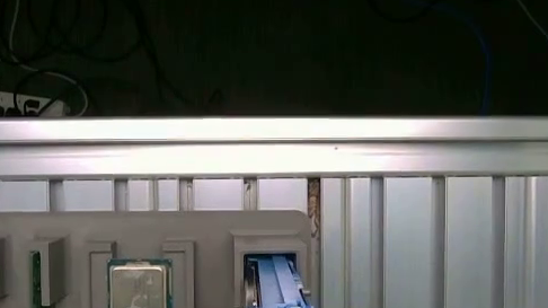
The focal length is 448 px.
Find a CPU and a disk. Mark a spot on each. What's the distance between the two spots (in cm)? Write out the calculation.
CPU: at (138, 288), depth ≈ 25.4 cm
Disk: at (280, 298), depth ≈ 16.9 cm
Gap across the image ≈ 7.8 cm
Depth gap = 25.4 − 16.9 = 8.5 cm
Total distance = √(gap across the image² + depth gap²) = √(7.8² + 8.5²) = 11.5 cm
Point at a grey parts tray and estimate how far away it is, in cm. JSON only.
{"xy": [201, 237], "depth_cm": 26.6}
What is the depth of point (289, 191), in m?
0.278
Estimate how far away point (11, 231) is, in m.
0.260
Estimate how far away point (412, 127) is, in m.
0.279
